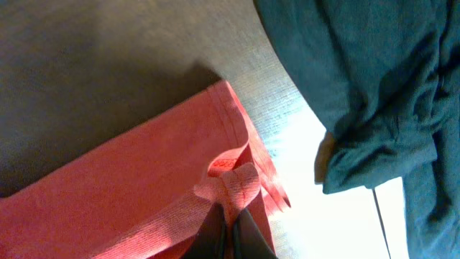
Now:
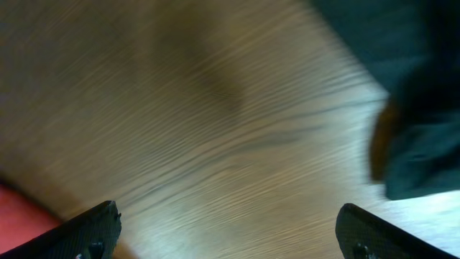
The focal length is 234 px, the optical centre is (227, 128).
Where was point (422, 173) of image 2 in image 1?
[343, 177]
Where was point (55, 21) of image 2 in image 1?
[106, 61]
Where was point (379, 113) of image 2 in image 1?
[323, 140]
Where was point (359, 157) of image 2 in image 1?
[310, 167]
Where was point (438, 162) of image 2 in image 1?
[351, 170]
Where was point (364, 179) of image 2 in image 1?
[312, 182]
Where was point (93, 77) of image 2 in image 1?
[129, 106]
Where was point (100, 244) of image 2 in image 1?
on the gripper
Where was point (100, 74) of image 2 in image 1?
[136, 104]
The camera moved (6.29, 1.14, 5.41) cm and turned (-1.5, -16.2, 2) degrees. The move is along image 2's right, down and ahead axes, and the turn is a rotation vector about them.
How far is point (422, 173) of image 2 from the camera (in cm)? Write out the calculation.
Same point in image 1: (343, 177)
Lens distortion: small
Corrected for the turn = (343, 177) rotated by (1.5, 16.2, -2) degrees = (443, 174)
Disparity in x = 443 - 422 = 21 px
Pixels from centre = 443 - 227 = 216 px
Depth = (focal length * move right - pixels from centre * move ahead) / disparity = (234 * 6.29 - 216 * 5.41) / 21 = (1471.86 - 1168.56) / 21 = 303.3 / 21 = 14.4 cm
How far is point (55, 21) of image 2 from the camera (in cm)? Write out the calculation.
Same point in image 1: (106, 61)
Lens distortion: small
Corrected for the turn = (106, 61) rotated by (1.5, 16.2, -2) degrees = (178, 64)
Disparity in x = 178 - 55 = 123 px
Pixels from centre = 178 - 227 = -49 px
Depth = (focal length * move right - pixels from centre * move ahead) / disparity = (234 * 6.29 - (-49) * 5.41) / 123 = (1471.86 - (-265.09)) / 123 = 1736.95 / 123 = 14.1 cm
